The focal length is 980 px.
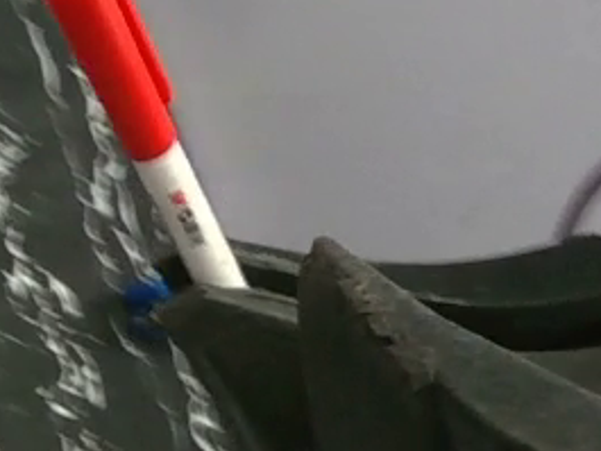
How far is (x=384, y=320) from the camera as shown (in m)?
0.109

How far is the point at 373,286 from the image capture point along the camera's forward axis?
0.120m

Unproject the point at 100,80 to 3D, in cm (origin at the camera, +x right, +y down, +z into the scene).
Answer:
(-3.7, -2.7, 17.6)

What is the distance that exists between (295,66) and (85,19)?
598mm

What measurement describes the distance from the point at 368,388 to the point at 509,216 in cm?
63.0

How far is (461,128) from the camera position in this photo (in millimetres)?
724

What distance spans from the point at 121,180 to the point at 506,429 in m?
0.614

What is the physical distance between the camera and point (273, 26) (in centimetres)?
76.0

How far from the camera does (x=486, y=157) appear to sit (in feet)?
2.368

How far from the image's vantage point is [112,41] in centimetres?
17.2

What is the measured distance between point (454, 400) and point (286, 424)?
0.146 meters

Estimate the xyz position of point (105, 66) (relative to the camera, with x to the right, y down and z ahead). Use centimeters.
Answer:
(-3.6, -2.9, 17.4)

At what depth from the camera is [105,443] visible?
57.3 cm

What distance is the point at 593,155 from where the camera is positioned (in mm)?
698

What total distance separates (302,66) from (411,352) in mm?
670

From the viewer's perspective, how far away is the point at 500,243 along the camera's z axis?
729mm

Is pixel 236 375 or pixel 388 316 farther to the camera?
pixel 236 375

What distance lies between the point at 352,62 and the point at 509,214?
15.6cm

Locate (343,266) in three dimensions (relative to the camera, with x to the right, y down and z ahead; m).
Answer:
(0.005, 0.005, 0.128)
